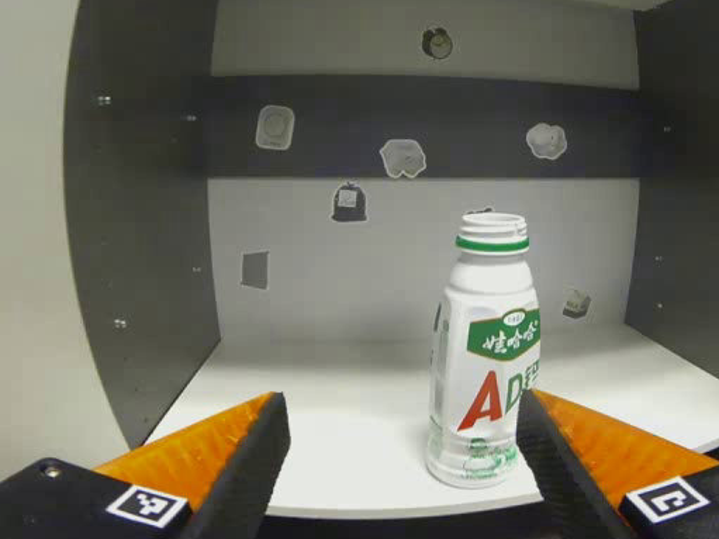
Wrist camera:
Camera distance of the point at <659, 224>?
[A] 8.9 in [B] 16.6 in
B
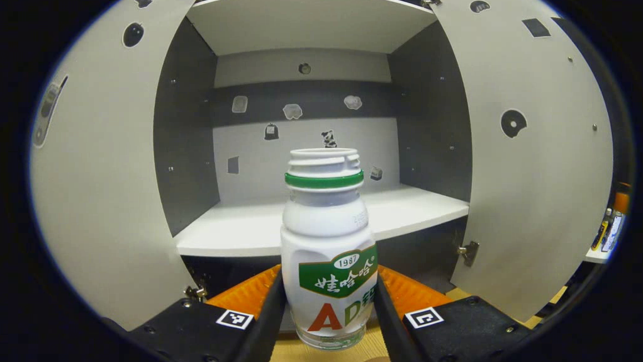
Camera distance of the point at <295, 124>?
[A] 18.8 in [B] 29.9 in
A
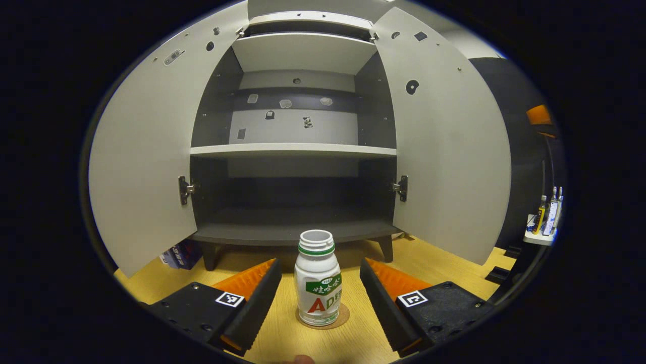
Camera distance of the point at <257, 223>?
[A] 2.1 in [B] 7.8 in [C] 14.9 in [D] 4.1 in
C
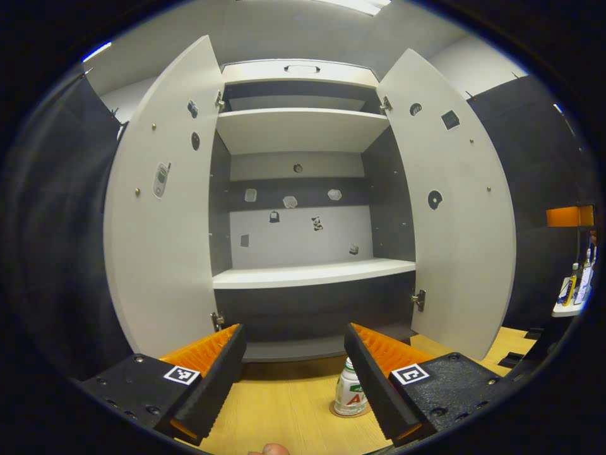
Camera distance of the point at <344, 160>?
[A] 28.5 in [B] 61.4 in [C] 13.2 in
A
